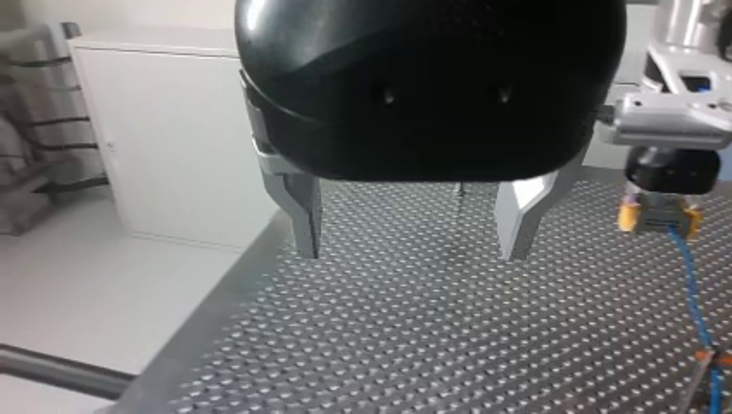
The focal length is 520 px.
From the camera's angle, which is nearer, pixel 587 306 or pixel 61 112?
pixel 587 306

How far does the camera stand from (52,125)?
6.818ft

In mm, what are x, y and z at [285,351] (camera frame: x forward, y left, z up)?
(532, 87, -130)

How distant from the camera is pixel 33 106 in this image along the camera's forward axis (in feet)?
6.713

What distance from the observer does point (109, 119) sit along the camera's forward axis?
1.703m

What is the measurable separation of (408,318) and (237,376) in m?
0.188

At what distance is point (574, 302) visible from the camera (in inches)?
23.51

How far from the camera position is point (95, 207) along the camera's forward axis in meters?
2.162

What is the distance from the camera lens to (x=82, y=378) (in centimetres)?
54.3

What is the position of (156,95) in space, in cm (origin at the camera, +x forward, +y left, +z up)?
(160.8, 65.9, 39.0)

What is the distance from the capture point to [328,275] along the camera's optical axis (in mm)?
641

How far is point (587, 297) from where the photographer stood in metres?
0.605

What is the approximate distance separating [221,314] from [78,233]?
5.605ft

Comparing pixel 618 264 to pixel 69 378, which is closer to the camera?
pixel 69 378

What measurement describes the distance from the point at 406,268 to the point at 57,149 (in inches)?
79.15

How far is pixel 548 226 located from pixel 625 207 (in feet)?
0.820

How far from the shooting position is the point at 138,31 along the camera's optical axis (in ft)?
5.596

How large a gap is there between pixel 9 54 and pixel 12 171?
1.444ft

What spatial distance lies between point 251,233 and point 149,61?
24.62 inches

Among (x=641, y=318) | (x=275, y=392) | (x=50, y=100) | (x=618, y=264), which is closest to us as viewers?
(x=275, y=392)

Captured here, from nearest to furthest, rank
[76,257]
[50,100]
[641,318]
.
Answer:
1. [641,318]
2. [76,257]
3. [50,100]

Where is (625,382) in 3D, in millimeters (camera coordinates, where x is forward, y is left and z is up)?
(497, -239, -150)

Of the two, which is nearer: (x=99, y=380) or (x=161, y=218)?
(x=99, y=380)
